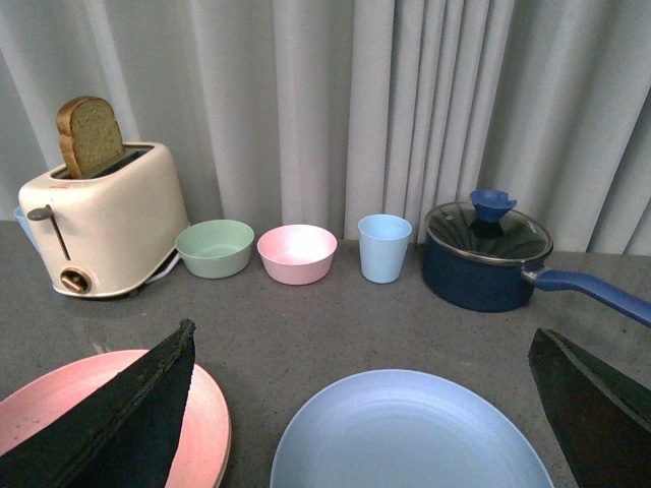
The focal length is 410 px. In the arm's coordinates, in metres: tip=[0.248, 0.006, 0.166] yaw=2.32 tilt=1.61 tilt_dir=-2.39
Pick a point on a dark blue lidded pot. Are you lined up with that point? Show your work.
Dark blue lidded pot: pixel (487, 254)
Going straight down, the gripper lands: below the picture
Gap right in the picture ~ 0.187 m
Gap up in the picture ~ 0.361 m
Picture right, in the arm's axes = (cos(yaw), sin(yaw)) = (cos(2.32), sin(2.32)) = (-0.681, 0.732)
Picture up, in the arm's axes = (-sin(yaw), cos(yaw)) = (-0.732, -0.681)
Move = gap right * picture right + gap up * picture up = 0.187 * (-0.681, 0.732) + 0.361 * (-0.732, -0.681) = (-0.392, -0.109) m
Goal = tip + move = (0.248, 0.006) + (-0.392, -0.109) = (-0.144, -0.103) m
Length of the move = sqrt((-0.392)**2 + (-0.109)**2) = 0.407 m
Lined up (within 0.02 m)? 0.407 >= 0.02, so no
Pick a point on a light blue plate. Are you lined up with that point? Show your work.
Light blue plate: pixel (408, 433)
Going straight down, the gripper lands: below the picture
Gap right in the picture ~ 0.062 m
Gap up in the picture ~ 0.173 m
Picture right, in the arm's axes = (cos(yaw), sin(yaw)) = (cos(2.32), sin(2.32)) = (-0.681, 0.732)
Picture up, in the arm's axes = (-sin(yaw), cos(yaw)) = (-0.732, -0.681)
Move = gap right * picture right + gap up * picture up = 0.062 * (-0.681, 0.732) + 0.173 * (-0.732, -0.681) = (-0.169, -0.072) m
Goal = tip + move = (0.248, 0.006) + (-0.169, -0.072) = (0.079, -0.066) m
Length of the move = sqrt((-0.169)**2 + (-0.072)**2) = 0.184 m
Lined up (within 0.02 m)? 0.184 >= 0.02, so no
